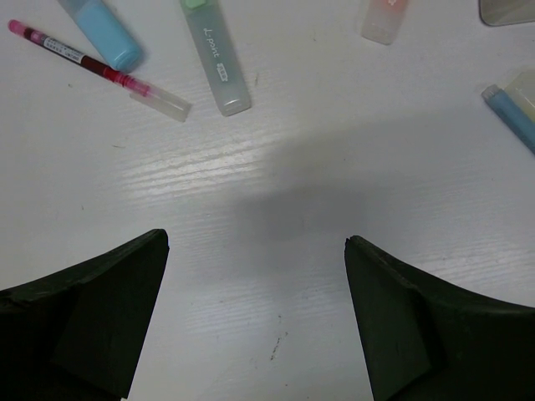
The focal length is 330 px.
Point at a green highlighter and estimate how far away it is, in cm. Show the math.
Pixel: (205, 18)
Edges: (200, 59), (232, 48)
Apparent size = √((232 - 200)² + (59 - 48)²) = 34 px
True size ≈ 2.5 cm
Depth = focal length · true size / apparent size = 330 · 2.5 / 34 = 24.3 cm
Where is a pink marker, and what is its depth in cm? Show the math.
Pixel: (385, 14)
Edges: (367, 13), (400, 23)
Apparent size = √((400 - 367)² + (23 - 13)²) = 34 px
True size ≈ 2.4 cm
Depth = focal length · true size / apparent size = 330 · 2.4 / 34 = 23.3 cm
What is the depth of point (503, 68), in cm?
23.3
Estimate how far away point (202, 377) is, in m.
0.271
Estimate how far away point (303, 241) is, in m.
0.254
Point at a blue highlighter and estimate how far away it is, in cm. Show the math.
Pixel: (115, 45)
Edges: (89, 39), (116, 18)
Apparent size = √((116 - 89)² + (39 - 18)²) = 34 px
True size ≈ 2.4 cm
Depth = focal length · true size / apparent size = 330 · 2.4 / 34 = 23.3 cm
